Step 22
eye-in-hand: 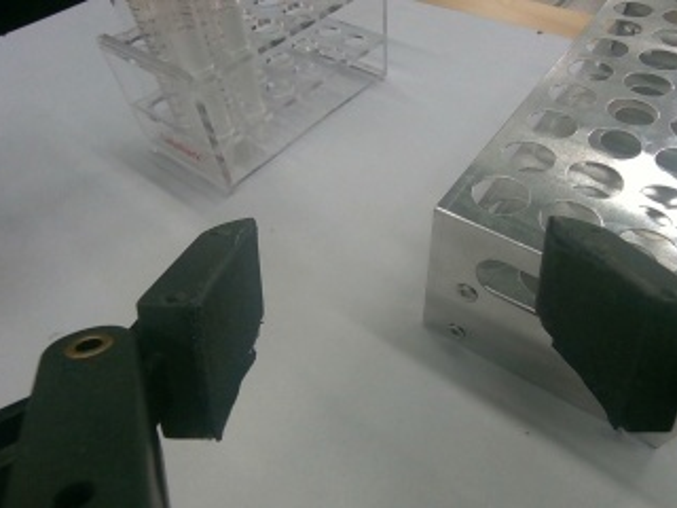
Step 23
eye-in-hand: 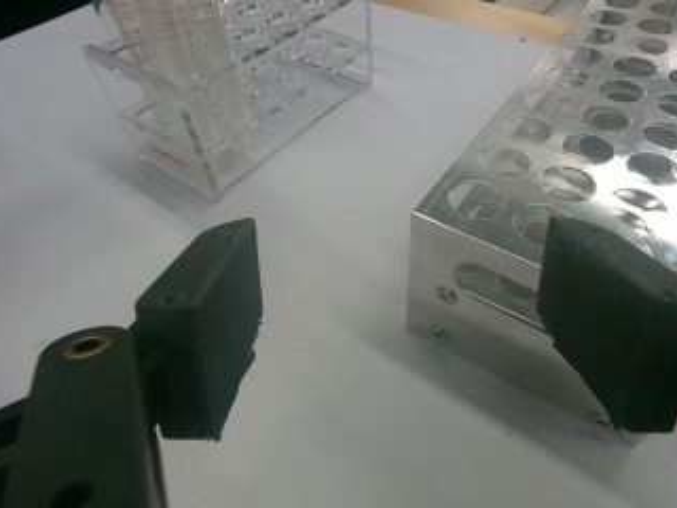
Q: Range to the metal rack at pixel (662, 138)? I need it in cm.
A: 16.8 centimetres
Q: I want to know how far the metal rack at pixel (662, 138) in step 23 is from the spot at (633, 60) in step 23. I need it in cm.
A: 6.1 centimetres
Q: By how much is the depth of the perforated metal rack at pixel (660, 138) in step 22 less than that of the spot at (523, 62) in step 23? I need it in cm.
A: 18.8 centimetres
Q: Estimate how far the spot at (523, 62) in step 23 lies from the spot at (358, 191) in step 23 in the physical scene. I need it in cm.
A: 19.2 centimetres
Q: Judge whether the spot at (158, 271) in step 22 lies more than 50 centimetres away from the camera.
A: No
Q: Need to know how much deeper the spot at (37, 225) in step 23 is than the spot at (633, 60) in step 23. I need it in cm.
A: 7.1 centimetres
